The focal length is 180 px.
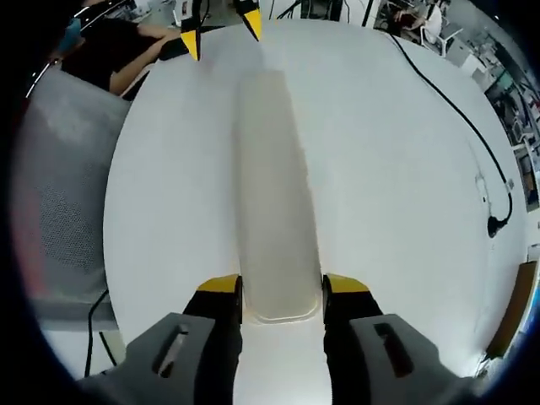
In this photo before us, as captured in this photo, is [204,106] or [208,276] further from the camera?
[204,106]

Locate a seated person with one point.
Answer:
[119, 63]

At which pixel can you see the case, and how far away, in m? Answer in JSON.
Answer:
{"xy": [274, 195], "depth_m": 0.128}

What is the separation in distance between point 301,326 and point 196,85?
0.319 meters

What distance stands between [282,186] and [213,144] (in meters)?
0.095

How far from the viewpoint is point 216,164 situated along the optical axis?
0.546 feet

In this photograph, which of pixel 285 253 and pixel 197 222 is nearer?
pixel 285 253

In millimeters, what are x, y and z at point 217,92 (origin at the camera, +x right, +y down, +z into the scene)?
(-79, -139, 194)

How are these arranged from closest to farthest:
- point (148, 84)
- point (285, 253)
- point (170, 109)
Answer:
point (285, 253), point (170, 109), point (148, 84)

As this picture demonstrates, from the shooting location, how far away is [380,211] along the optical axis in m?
0.149

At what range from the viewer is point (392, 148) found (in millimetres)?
165

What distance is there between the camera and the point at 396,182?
15.5 cm

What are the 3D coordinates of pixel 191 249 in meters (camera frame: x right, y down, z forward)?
(-0.080, 0.047, 0.147)

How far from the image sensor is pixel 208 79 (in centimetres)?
20.4

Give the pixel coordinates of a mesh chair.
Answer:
(60, 195)

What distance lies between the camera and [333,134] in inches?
6.70

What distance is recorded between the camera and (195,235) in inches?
5.90

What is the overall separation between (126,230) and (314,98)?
273mm

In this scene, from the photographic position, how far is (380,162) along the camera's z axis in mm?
161

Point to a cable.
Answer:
(462, 112)

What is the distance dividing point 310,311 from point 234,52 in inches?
14.14
